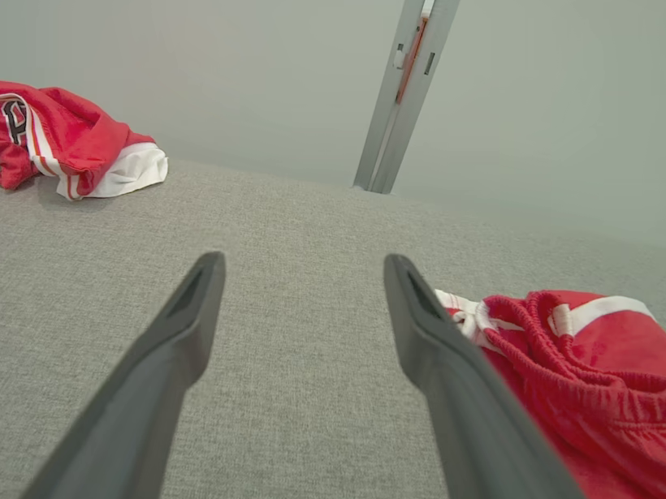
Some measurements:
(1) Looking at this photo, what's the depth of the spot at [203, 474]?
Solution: 7 inches
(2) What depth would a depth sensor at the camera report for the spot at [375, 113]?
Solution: 28 inches
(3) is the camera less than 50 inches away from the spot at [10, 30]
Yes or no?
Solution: yes
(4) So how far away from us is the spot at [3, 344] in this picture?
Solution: 8 inches
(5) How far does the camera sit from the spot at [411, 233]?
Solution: 15 inches
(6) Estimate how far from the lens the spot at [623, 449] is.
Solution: 7 inches
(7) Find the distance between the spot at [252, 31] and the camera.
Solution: 25 inches
